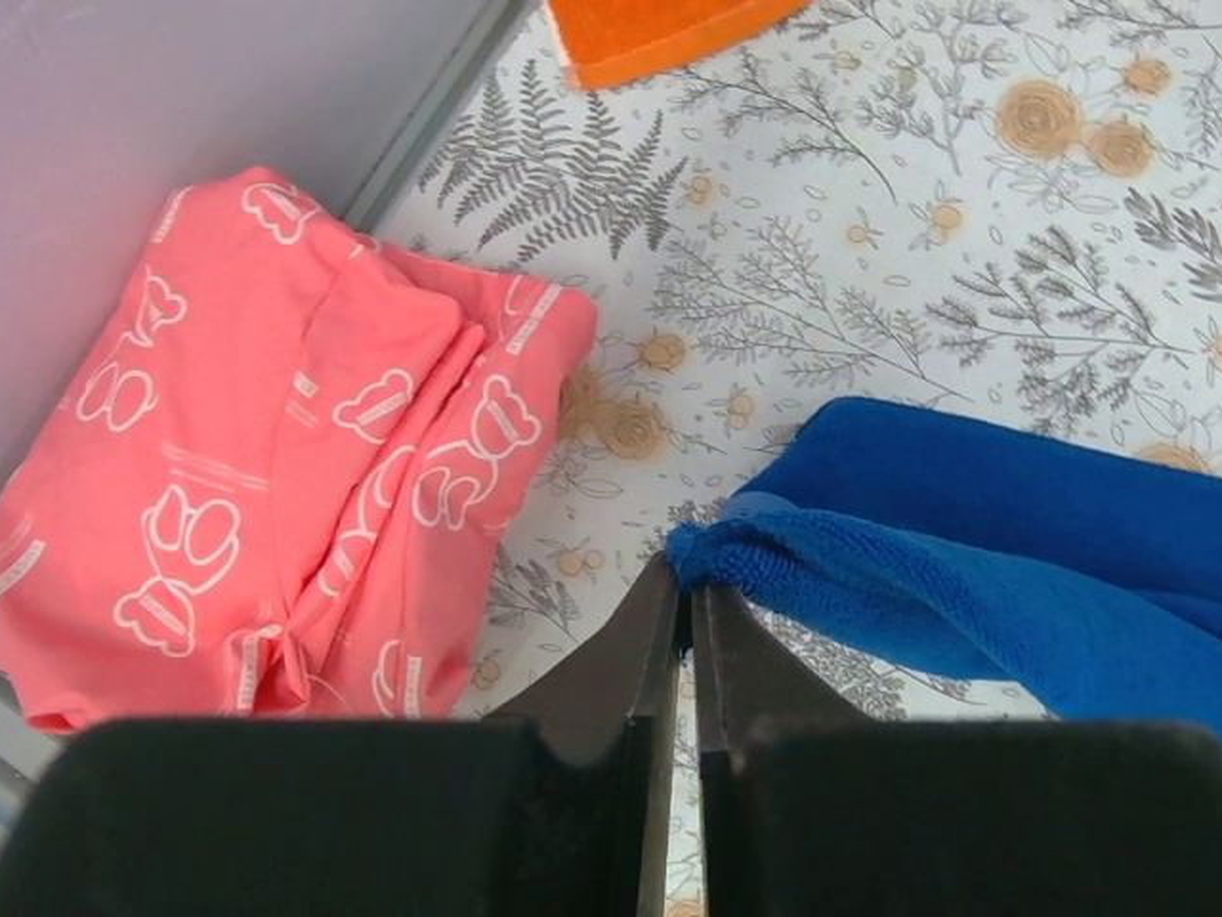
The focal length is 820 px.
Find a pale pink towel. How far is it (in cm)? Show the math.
Pixel: (260, 501)
Edge pixels: (54, 412), (489, 572)
Size in the image = sqrt((489 - 54)^2 + (572 - 412)^2) = 463 px
Real size: about 18.2 cm
Distance from the camera = focal length * real size / size in the image = 820 * 18.2 / 463 = 32.2 cm
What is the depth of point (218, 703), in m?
0.30
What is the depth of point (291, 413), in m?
0.31
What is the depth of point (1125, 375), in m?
0.37
